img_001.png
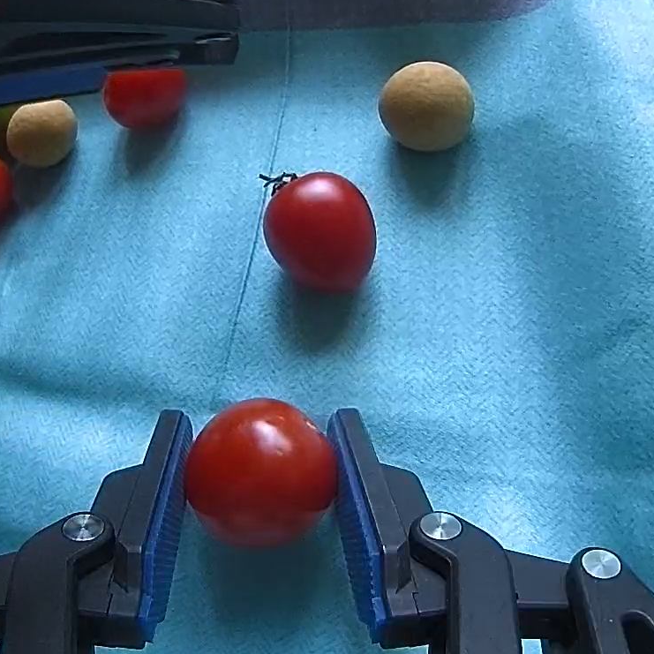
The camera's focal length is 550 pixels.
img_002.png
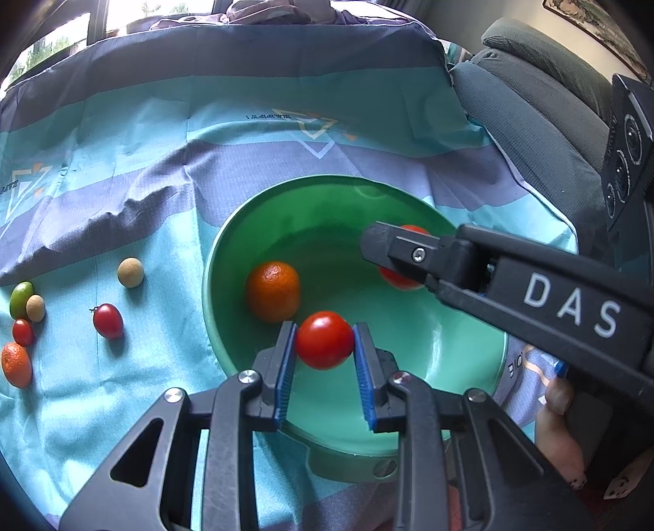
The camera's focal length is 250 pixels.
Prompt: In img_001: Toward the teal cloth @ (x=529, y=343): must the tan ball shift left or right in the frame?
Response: right

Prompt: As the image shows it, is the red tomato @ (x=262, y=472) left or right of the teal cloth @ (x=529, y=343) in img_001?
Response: left

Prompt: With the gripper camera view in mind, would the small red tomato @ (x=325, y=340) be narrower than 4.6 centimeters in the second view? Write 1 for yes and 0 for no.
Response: 1

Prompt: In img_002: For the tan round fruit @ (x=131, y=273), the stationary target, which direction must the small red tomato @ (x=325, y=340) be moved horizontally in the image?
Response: left

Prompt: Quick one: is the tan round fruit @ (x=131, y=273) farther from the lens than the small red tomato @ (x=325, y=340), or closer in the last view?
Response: farther

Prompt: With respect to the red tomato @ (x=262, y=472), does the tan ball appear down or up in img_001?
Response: up

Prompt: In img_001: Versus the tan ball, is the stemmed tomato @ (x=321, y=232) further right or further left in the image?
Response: left

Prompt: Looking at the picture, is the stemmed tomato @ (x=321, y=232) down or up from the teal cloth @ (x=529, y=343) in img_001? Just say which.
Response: up

